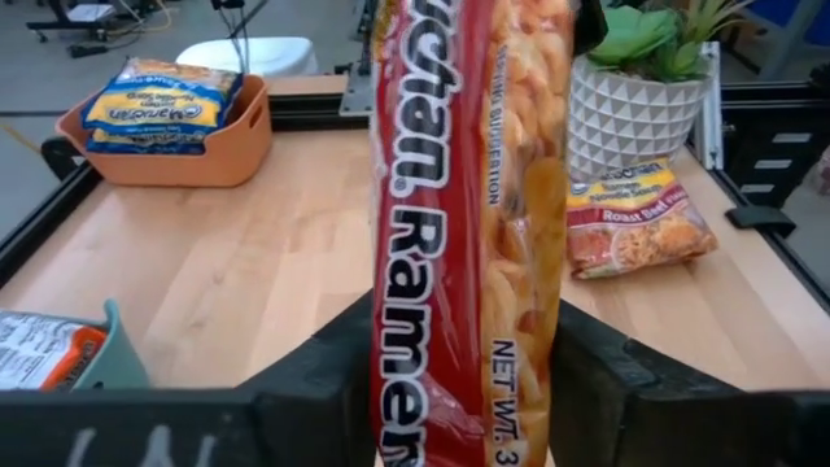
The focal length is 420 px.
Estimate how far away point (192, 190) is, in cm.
48.0
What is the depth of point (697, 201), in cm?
44.8
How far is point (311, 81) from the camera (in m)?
0.684
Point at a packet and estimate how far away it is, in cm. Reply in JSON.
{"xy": [471, 73], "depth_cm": 6.7}
